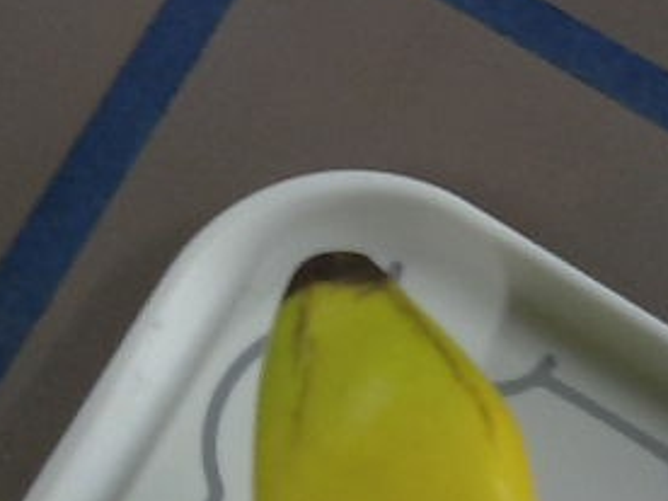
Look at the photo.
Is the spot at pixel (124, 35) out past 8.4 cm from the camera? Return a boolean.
True
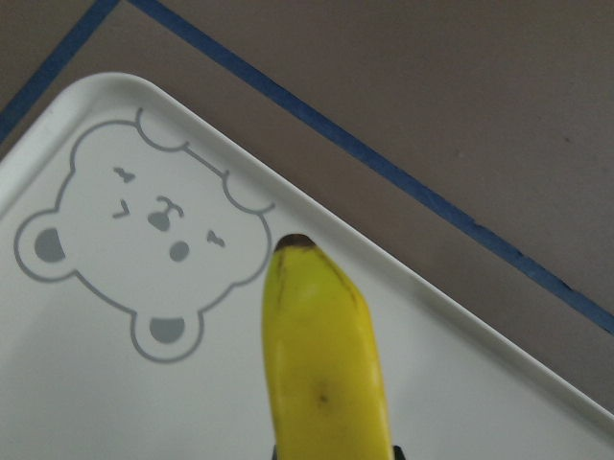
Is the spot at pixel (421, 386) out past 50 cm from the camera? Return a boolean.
False
